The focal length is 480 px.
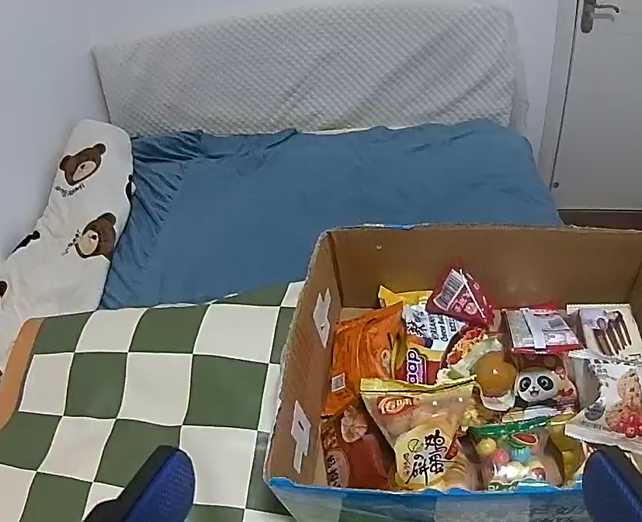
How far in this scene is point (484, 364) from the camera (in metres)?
0.366

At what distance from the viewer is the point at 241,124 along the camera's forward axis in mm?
1682

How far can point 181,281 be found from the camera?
1.132 m

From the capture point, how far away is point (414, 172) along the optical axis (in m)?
1.356

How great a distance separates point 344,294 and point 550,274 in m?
0.212

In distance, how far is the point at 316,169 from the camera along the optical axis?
143.6 centimetres

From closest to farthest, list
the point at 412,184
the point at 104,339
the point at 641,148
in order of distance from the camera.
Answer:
the point at 104,339
the point at 412,184
the point at 641,148

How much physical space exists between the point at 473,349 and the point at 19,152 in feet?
4.513

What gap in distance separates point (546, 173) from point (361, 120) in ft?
2.714

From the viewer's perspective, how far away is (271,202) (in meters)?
1.331

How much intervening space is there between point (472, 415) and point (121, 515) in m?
0.336

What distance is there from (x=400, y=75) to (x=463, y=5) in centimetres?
33.5

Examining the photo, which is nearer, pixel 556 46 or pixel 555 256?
pixel 555 256

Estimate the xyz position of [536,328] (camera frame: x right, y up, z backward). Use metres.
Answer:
(0.183, -0.056, -0.373)

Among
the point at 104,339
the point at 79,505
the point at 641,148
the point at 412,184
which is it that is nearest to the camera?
the point at 79,505

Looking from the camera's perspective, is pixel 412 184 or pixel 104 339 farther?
pixel 412 184

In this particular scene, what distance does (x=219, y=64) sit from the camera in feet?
5.108

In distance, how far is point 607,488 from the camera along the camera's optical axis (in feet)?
0.260

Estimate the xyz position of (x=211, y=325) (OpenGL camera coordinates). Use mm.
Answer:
(-114, -64, -479)

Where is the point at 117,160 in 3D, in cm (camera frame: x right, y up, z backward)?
(-65.4, 32.9, -140.1)

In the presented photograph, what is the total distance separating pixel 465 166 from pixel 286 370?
116.5 cm

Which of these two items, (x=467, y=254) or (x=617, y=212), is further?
(x=617, y=212)

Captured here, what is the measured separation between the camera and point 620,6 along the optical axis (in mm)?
1314
